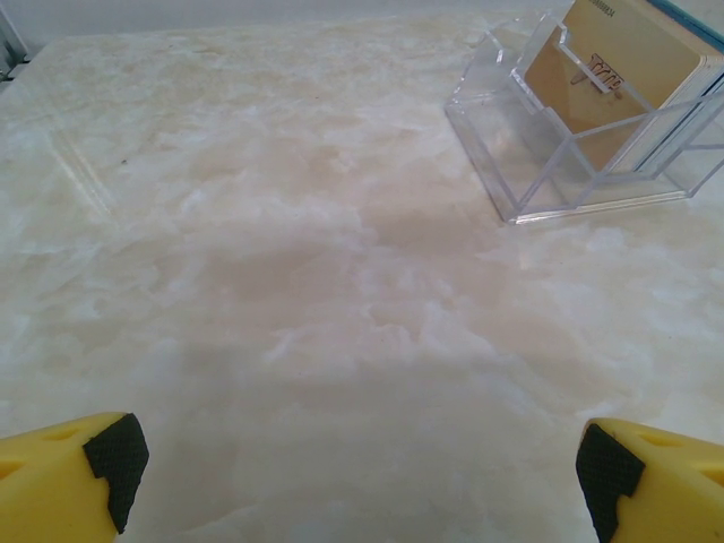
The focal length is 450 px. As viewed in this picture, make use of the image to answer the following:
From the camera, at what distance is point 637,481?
0.247 ft

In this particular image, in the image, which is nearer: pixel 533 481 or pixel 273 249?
pixel 533 481

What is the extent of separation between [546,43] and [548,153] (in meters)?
0.058

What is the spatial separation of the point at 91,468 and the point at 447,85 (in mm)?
290

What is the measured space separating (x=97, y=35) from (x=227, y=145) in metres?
0.221

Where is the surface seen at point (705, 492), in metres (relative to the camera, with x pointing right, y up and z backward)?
(0.049, -0.031, -0.062)

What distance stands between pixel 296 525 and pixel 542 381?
9.9cm

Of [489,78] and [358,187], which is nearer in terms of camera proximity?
[358,187]

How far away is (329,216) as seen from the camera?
224mm

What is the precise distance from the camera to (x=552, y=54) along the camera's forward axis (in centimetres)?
23.2

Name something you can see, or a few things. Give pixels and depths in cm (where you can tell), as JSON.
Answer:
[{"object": "clear plastic box", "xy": [532, 170]}, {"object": "credit cards", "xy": [605, 70], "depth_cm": 20.1}]

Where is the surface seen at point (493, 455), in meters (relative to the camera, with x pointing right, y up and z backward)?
(0.047, -0.060, -0.149)

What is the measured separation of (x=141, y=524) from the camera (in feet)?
0.465

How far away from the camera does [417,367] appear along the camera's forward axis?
6.71 inches

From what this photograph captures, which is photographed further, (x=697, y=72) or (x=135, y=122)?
(x=135, y=122)

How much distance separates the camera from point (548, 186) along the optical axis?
9.01 inches

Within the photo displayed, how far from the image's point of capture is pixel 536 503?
0.455 feet

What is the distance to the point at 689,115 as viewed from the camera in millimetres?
181
